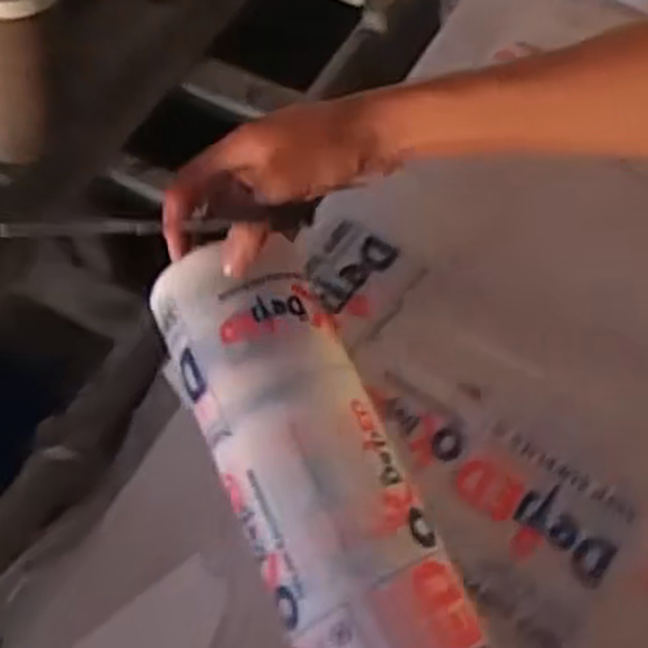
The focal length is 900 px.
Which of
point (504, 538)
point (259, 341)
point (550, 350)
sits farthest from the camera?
point (550, 350)

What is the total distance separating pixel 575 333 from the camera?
724mm

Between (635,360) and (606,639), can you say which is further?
(635,360)

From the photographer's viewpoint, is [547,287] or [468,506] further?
[547,287]

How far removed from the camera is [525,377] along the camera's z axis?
27.63 inches

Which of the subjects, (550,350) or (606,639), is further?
(550,350)

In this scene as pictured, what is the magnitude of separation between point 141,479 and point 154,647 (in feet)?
0.375

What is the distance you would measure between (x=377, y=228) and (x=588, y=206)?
19.1cm

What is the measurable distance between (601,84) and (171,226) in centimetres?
27.5

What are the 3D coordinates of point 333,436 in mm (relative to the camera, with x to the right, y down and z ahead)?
(9, 63, 546)

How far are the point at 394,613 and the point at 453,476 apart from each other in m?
0.190

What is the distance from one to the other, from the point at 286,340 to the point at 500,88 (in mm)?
198

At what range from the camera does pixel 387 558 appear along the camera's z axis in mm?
516

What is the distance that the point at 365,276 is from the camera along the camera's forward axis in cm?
76.1

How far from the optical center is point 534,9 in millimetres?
850

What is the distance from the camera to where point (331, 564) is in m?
0.513

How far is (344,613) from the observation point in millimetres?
504

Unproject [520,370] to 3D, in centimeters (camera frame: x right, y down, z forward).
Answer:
(15.4, 3.7, 70.5)

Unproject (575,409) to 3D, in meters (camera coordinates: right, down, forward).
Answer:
(0.191, 0.066, 0.678)

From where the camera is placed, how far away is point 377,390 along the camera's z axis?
0.717 m

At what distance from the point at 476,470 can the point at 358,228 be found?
0.231 metres

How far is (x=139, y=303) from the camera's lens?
2.723ft

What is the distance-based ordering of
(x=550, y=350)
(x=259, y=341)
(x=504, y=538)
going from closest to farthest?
(x=259, y=341) → (x=504, y=538) → (x=550, y=350)
